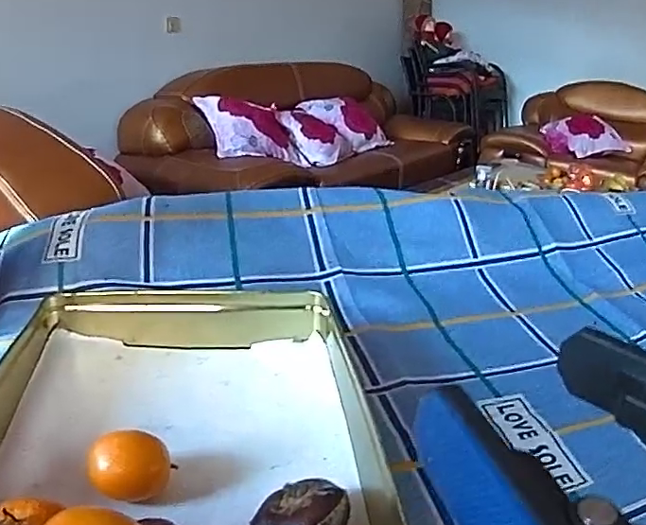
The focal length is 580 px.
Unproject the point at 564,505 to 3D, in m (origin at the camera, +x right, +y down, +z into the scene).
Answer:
(0.040, 0.038, 0.080)

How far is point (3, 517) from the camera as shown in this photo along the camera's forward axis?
7.38 inches

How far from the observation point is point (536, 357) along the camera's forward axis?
1.381 ft

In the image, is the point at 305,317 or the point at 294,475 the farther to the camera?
the point at 305,317

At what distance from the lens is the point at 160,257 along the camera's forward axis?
49.5 cm

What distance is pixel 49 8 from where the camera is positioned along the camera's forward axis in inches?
88.90

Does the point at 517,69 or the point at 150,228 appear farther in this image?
the point at 517,69

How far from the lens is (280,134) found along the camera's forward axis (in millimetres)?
2672

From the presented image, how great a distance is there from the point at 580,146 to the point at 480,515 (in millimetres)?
3575

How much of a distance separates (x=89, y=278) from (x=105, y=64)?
2471 mm

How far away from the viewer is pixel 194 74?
9.585 ft

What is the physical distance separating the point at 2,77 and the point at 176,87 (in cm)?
92.4

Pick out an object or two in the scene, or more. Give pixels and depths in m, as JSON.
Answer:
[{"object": "tin", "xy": [357, 405], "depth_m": 0.295}]

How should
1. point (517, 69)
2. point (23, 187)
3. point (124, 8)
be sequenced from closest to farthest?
point (23, 187), point (124, 8), point (517, 69)

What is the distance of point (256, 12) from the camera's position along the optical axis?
128.25 inches

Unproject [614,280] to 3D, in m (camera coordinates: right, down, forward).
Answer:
(0.301, 0.022, 0.538)

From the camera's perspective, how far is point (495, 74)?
410.0cm

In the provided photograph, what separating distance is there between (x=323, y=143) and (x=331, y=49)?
53.75 inches
